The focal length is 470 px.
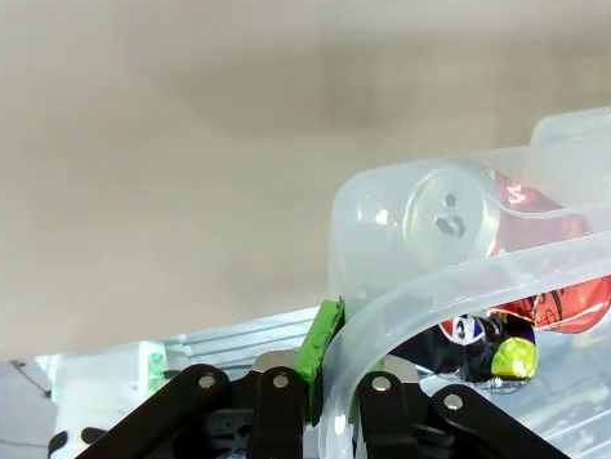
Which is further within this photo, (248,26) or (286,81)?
(286,81)

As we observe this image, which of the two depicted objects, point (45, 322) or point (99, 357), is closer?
point (45, 322)

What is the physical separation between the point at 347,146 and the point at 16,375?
1913mm

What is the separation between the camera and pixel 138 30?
284 mm

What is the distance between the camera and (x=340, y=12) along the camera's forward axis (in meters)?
0.303

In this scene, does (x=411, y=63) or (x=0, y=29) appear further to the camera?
(x=411, y=63)

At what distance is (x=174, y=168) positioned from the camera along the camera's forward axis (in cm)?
34.9

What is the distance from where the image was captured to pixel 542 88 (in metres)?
0.365

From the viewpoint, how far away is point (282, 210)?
0.390 m

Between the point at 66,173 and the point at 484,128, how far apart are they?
0.348 m

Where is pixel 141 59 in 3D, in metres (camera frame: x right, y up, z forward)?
(-0.114, 0.117, 0.296)

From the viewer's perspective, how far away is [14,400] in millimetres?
1732

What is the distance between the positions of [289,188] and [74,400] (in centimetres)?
39.0

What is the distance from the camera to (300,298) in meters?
0.454

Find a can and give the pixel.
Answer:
[458, 210]

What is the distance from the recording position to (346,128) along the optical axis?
356 mm

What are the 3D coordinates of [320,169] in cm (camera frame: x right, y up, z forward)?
(1.2, 4.8, 37.5)

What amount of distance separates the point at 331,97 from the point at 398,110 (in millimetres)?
56
